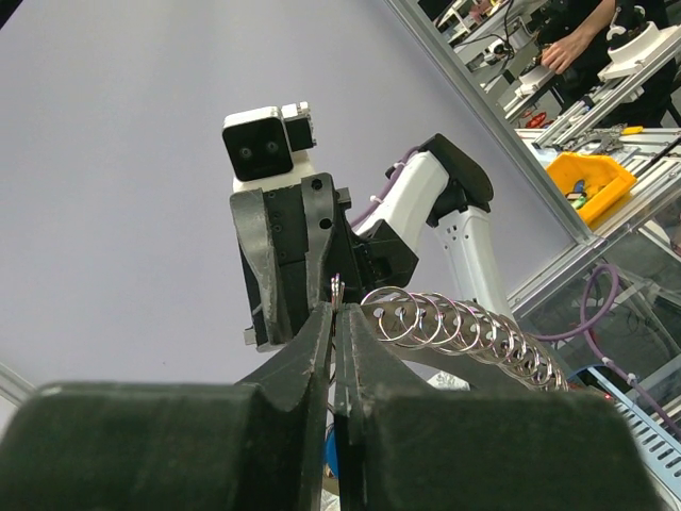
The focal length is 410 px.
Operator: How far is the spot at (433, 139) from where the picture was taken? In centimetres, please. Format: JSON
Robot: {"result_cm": 52.0}
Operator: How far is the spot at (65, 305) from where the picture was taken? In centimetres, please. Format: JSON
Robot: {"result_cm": 79.5}
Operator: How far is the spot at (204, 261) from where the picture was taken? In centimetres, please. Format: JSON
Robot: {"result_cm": 78.3}
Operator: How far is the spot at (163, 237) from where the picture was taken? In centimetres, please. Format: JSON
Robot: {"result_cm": 76.7}
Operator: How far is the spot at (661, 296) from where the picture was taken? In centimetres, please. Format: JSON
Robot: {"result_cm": 59.4}
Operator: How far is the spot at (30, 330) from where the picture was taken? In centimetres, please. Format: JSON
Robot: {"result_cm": 80.8}
